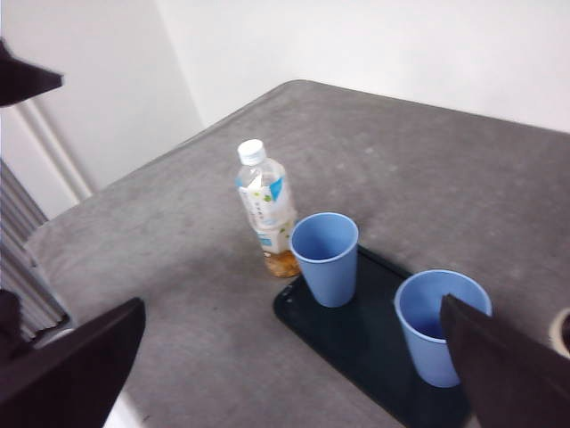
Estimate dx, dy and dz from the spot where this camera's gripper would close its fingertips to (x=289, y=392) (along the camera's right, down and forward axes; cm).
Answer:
(-0.5, 17.5, 33.4)

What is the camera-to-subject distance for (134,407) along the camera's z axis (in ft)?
1.59

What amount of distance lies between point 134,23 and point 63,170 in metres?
0.50

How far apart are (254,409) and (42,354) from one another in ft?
1.35

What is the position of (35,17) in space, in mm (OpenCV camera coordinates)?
(-672, -511, 1048)

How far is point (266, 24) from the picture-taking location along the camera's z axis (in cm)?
102.1

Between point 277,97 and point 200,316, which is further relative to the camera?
point 277,97

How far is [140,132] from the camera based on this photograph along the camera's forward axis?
1.36 m

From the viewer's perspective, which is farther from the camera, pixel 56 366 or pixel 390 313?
pixel 390 313

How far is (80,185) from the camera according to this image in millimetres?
1297

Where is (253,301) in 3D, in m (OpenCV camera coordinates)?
(-0.054, 0.125, 0.564)

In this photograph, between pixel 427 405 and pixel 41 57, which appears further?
pixel 41 57

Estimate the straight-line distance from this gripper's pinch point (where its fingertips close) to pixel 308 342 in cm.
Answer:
39.4

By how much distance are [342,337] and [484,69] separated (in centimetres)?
54.7

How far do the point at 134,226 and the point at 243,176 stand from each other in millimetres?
367

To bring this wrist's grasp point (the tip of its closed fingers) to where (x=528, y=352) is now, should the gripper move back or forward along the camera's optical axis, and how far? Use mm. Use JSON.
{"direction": "back", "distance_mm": 37}

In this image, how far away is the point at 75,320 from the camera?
23.98 inches

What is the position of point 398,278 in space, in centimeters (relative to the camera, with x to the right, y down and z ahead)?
(14.2, 8.8, 53.5)

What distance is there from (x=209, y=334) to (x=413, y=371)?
0.26m

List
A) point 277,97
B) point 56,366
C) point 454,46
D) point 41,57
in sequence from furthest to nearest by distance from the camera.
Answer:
point 41,57
point 277,97
point 454,46
point 56,366

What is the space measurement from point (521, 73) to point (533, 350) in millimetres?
732

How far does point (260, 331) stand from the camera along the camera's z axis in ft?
1.72

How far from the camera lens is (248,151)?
1.523ft

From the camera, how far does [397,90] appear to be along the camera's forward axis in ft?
2.87

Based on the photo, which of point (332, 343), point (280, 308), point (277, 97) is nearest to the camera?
point (332, 343)

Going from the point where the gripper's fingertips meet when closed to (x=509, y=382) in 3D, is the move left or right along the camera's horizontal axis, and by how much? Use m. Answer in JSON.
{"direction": "right", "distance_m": 0.047}

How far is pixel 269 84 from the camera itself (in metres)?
1.16
